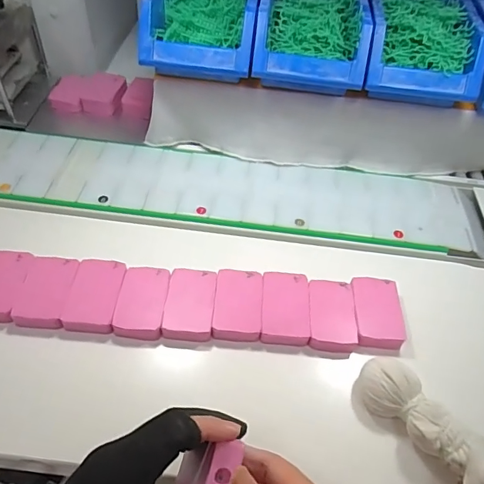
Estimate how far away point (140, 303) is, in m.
0.417
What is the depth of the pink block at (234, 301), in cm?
43.0
